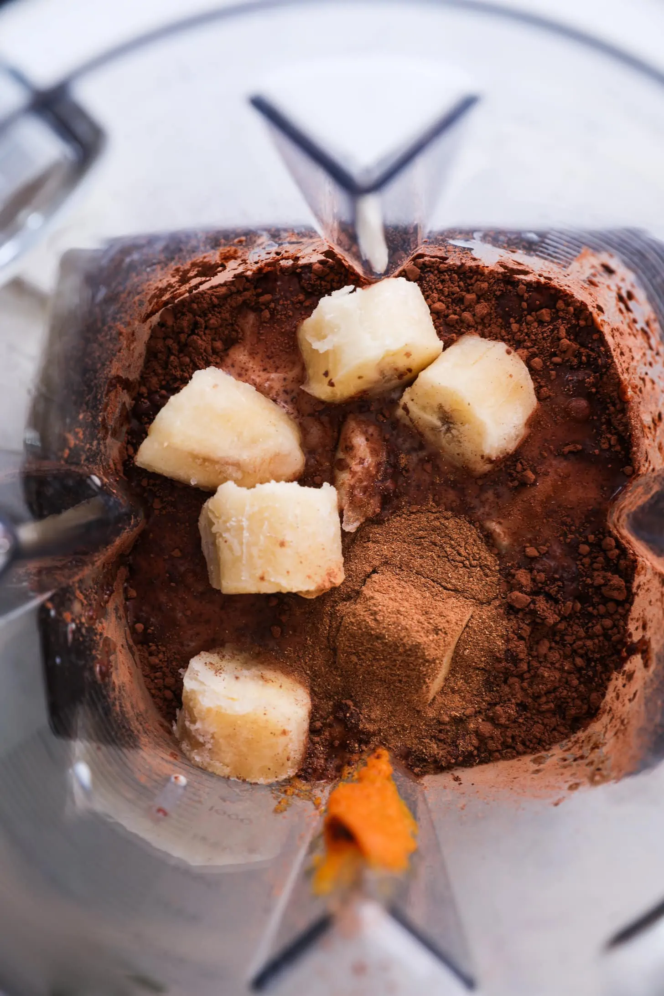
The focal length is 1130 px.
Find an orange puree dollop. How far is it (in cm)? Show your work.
Pixel: (365, 827)
Edge pixels: (328, 891), (388, 755)
Apparent span = sqrt((388 - 328)^2 + (891 - 755)^2) = 149 px
Physical span ≈ 3.0 cm
Depth = focal length * physical span / apparent span = 1130 * 3.0 / 149 = 22.8 cm
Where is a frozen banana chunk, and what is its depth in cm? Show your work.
Pixel: (221, 436)
Edge pixels: (147, 430), (298, 442)
Apparent span = sqrt((298 - 147)^2 + (442 - 430)^2) = 151 px
Physical span ≈ 3.3 cm
Depth = focal length * physical span / apparent span = 1130 * 3.3 / 151 = 24.7 cm
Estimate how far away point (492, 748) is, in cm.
24.8
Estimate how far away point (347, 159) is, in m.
0.222
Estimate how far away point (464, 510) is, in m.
0.255
